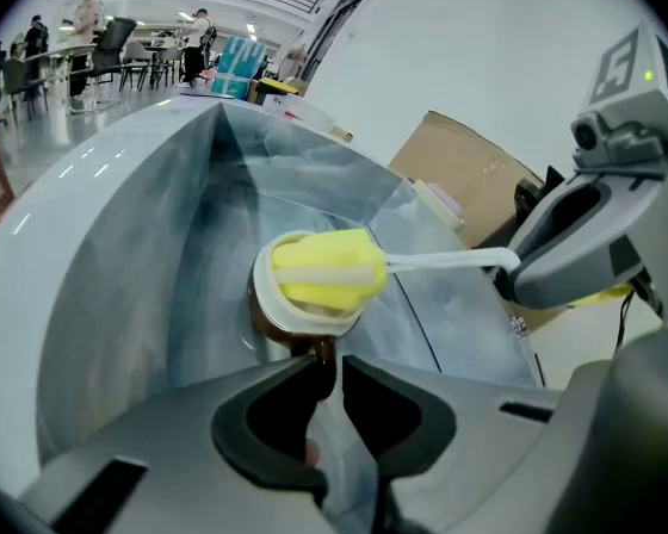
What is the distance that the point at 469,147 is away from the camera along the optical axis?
0.339 m

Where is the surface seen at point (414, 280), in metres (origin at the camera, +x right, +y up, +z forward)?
(0.146, -0.025, 0.311)

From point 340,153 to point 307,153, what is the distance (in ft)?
0.175

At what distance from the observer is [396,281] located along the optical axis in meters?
0.338

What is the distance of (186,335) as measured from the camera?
0.116m

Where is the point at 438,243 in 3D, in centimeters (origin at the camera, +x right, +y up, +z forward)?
(17.3, 3.9, 27.5)

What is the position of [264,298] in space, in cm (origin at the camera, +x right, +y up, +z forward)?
(-4.5, -2.1, 11.2)

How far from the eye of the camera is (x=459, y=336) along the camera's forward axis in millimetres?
232

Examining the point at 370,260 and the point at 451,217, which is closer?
the point at 370,260

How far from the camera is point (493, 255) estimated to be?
0.266 ft

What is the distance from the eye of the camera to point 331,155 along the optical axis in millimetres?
258

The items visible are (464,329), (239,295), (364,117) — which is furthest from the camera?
(364,117)

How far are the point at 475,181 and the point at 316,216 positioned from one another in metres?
0.373

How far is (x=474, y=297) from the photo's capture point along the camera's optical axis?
0.727 ft

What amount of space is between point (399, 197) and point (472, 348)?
0.302 metres

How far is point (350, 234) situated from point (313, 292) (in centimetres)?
4.3

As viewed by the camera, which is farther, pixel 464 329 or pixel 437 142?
pixel 437 142

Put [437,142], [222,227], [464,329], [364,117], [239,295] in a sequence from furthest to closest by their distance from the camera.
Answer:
1. [364,117]
2. [437,142]
3. [464,329]
4. [222,227]
5. [239,295]

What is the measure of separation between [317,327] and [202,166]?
222mm

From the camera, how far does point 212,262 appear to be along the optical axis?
16.6cm

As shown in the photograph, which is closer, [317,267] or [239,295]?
[317,267]

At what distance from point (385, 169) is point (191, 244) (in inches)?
12.83

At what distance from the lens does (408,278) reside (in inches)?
12.67
